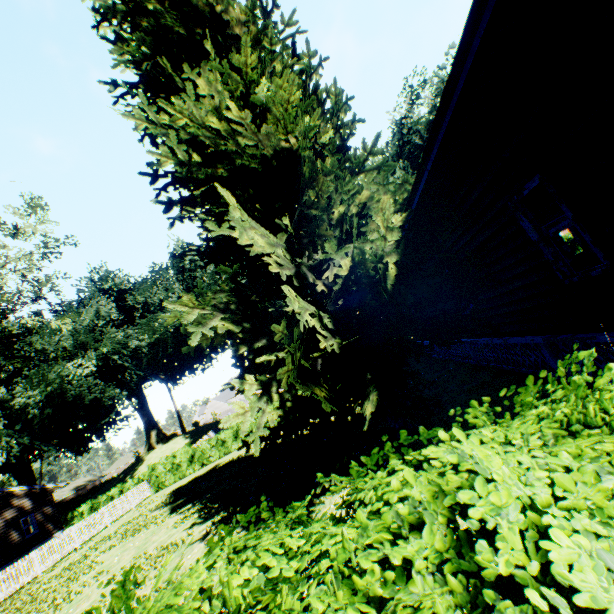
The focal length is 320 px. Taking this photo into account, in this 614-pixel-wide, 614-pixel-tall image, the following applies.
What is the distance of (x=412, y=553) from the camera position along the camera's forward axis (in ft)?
3.94

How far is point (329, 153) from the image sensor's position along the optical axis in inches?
310

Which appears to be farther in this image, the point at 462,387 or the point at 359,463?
the point at 462,387

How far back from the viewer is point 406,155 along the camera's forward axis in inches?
1324

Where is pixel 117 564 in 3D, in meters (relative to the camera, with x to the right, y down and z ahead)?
(-6.88, 9.34, 11.81)

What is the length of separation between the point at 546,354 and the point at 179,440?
5338 cm

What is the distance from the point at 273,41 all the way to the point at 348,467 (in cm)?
1180

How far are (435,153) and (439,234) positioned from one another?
9.05 ft

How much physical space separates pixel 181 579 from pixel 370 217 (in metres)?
7.80

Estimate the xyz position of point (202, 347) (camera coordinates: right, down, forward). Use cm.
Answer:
(-286, 110, 882)

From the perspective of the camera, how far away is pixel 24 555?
2576 centimetres

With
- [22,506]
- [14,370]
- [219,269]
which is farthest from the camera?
[14,370]

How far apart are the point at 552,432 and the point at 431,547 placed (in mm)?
859

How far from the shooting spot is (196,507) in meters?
14.0

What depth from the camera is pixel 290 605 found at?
1295mm

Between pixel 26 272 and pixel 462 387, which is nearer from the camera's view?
pixel 462 387

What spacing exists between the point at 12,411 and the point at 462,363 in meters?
45.6

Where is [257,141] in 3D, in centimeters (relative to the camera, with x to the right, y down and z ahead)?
(-117, -394, 757)

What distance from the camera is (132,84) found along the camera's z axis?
11291mm

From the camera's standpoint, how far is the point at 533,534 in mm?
1062

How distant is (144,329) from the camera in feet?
152

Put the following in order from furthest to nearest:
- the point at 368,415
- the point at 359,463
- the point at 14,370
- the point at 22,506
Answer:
the point at 14,370
the point at 22,506
the point at 359,463
the point at 368,415

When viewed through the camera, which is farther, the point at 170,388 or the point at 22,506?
the point at 170,388
